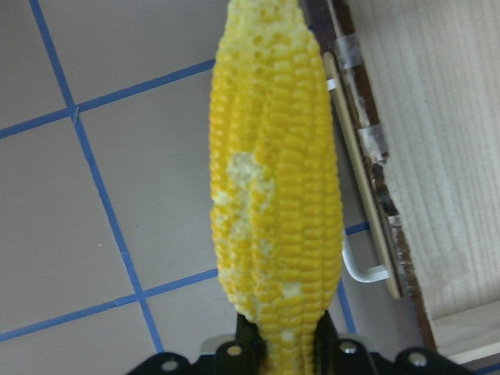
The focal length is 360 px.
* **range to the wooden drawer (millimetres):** 303
